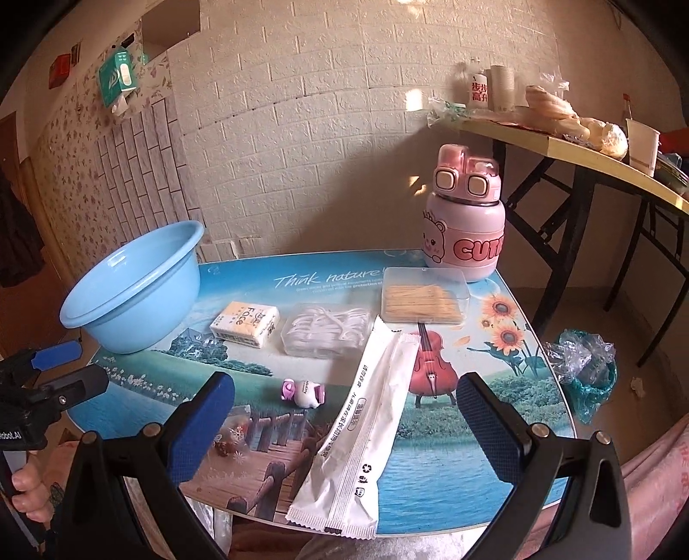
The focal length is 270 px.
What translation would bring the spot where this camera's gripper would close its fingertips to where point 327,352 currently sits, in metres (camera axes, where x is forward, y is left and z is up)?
(0.101, 0.018, -0.013)

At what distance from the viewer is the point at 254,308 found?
0.274 meters

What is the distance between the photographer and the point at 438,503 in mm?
122

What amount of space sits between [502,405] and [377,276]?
0.888 ft

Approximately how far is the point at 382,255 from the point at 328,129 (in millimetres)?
565

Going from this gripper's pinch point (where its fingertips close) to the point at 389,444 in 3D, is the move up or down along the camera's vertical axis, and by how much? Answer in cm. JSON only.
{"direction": "down", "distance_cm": 5.9}

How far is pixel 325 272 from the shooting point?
0.359m

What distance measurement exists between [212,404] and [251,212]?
93.8cm

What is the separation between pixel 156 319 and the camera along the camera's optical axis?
0.248 meters

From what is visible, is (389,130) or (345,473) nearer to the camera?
(345,473)

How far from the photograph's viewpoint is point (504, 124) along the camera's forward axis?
322 millimetres

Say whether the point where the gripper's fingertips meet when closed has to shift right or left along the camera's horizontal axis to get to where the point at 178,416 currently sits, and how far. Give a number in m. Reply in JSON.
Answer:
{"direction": "left", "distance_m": 0.059}

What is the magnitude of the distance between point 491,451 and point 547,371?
0.178 m

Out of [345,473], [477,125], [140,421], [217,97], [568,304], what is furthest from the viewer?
[568,304]

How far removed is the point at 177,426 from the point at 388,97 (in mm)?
860

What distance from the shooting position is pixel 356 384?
0.625 ft

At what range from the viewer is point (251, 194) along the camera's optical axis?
2.808ft

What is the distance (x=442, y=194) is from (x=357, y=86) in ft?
2.011

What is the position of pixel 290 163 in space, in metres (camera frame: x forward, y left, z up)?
(0.780, 0.182, 0.437)

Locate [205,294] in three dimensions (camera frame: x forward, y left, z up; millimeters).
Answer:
(351, 208, 3)

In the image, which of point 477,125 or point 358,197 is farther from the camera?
point 358,197

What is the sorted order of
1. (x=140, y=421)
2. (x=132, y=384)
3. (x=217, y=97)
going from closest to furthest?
(x=140, y=421) → (x=132, y=384) → (x=217, y=97)

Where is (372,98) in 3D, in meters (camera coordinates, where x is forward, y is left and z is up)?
(0.624, -0.079, 0.589)

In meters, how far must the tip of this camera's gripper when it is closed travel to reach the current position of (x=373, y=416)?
0.063

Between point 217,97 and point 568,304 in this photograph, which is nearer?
point 217,97

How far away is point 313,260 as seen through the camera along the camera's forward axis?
390 mm

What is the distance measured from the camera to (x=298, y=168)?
0.788 m
